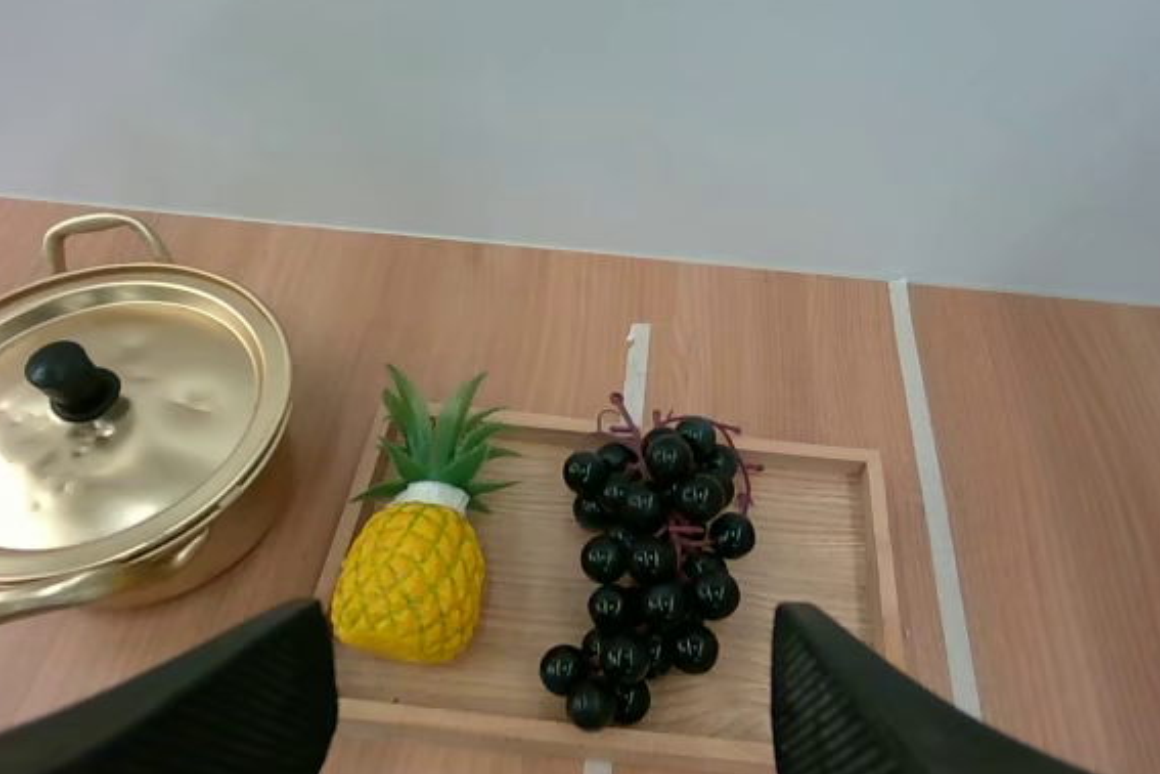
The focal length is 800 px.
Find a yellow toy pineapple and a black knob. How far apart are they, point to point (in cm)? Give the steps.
Yellow toy pineapple: at (406, 603), depth ≈ 30.8 cm
Black knob: at (60, 371), depth ≈ 31.8 cm
Gap across the image ≈ 17.0 cm
Depth gap = 31.8 − 30.8 = 1.0 cm
Straight-line distance = √(gap across the image² + depth gap²) = √(17.0² + 1.0²) = 17.0 cm
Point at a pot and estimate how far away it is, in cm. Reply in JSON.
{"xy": [134, 377], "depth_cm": 34.9}
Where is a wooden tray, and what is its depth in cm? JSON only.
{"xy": [821, 514], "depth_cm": 40.3}
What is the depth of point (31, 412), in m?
0.33
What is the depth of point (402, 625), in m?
0.31
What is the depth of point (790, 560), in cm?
38.8
